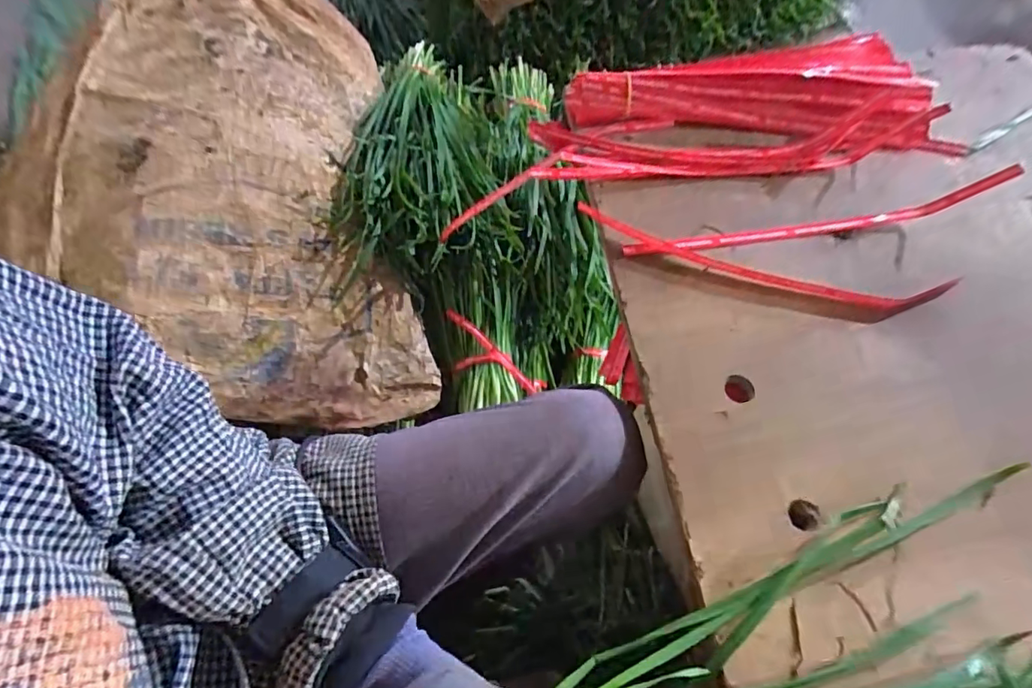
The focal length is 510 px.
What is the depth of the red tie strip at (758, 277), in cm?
42.8
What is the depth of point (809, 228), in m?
0.417
